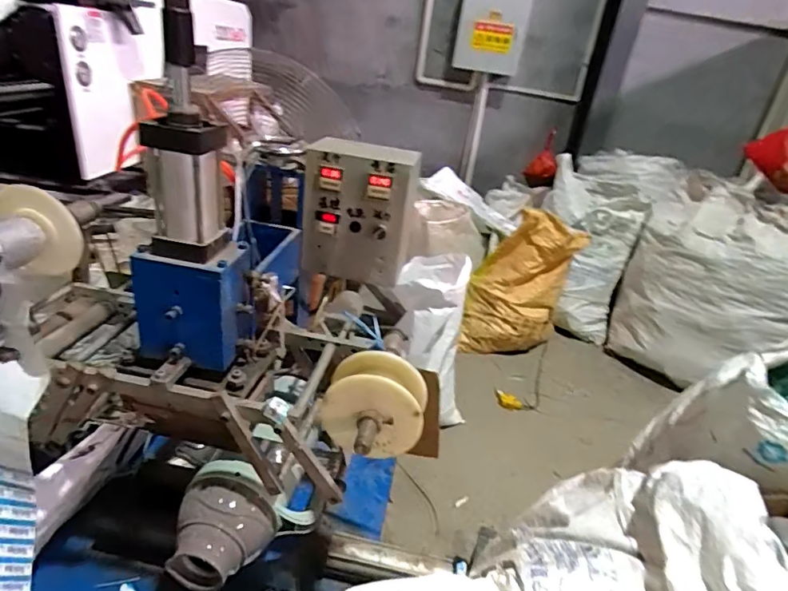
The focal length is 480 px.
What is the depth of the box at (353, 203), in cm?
96.3
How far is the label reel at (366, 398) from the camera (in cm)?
66.7
